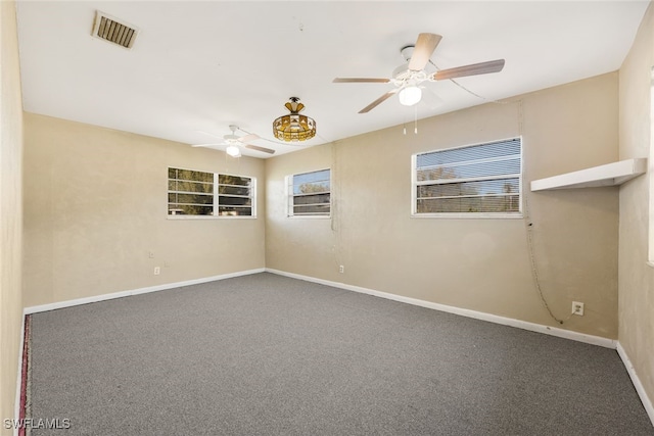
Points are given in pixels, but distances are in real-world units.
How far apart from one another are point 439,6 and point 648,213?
2.01 m

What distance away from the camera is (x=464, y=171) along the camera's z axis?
371 centimetres

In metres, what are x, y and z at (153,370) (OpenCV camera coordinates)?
(-1.43, 1.26, 2.35)

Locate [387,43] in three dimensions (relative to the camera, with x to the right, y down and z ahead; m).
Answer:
(0.49, -1.40, 2.28)

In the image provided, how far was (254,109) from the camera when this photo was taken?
3.61m

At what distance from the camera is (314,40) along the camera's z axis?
223 centimetres

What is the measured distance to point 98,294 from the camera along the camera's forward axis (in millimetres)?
4262

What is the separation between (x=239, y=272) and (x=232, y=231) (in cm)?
90

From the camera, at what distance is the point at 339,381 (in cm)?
219

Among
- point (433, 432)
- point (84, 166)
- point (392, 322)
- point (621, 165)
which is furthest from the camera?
point (84, 166)

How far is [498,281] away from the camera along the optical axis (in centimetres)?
336

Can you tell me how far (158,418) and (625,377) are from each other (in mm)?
3424

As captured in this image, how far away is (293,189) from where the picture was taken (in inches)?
240

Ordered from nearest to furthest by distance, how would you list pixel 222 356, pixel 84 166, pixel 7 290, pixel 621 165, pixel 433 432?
pixel 7 290 → pixel 433 432 → pixel 621 165 → pixel 222 356 → pixel 84 166

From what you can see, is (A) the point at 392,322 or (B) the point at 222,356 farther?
(A) the point at 392,322

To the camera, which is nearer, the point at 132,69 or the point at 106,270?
the point at 132,69

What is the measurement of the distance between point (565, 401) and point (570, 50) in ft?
8.96

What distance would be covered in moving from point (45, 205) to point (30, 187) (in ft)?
0.91

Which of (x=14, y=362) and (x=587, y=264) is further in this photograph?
(x=587, y=264)

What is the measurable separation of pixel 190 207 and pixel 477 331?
5.04m

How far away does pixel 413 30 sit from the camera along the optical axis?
2.12m

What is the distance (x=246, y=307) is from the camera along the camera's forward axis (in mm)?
3951

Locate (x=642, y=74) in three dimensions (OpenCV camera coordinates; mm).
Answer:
(2320, -1060, 2086)
